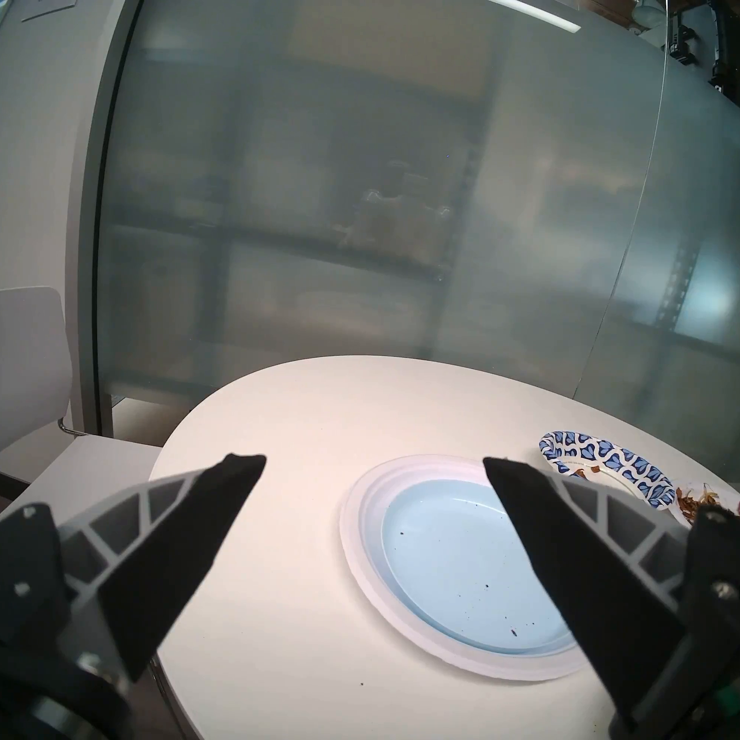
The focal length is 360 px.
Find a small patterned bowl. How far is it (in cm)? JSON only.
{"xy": [571, 451], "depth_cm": 51.8}
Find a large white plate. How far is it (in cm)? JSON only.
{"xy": [432, 545], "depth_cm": 30.8}
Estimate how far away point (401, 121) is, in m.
0.783
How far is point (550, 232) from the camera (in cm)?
88.1
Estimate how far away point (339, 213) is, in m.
0.844
